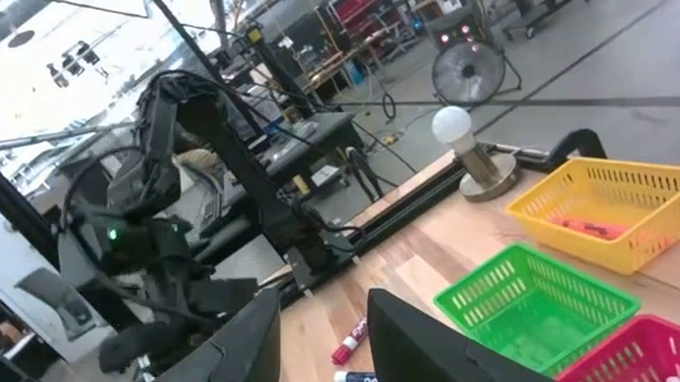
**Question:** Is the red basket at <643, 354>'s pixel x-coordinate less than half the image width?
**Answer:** no

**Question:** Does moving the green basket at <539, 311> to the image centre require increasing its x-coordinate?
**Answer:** no

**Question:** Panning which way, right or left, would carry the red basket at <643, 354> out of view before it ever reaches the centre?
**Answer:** left

